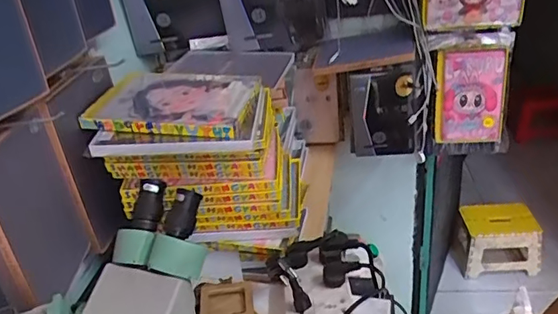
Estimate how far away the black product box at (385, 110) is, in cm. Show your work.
Edges: (384, 70), (383, 155)
Actual span ≈ 19.8 cm
Apparent span = √((384 − 383)² + (155 − 70)²) = 85 px
Focal length ≈ 510 px
Distance = focal length × actual span / apparent span = 510 × 19.8 / 85 = 118.8 cm
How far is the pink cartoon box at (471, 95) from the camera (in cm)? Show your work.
Edges: (470, 47), (470, 143)
Actual span ≈ 22.6 cm
Apparent span = 143 − 47 = 96 px
Distance = focal length × actual span / apparent span = 510 × 22.6 / 96 = 120.1 cm
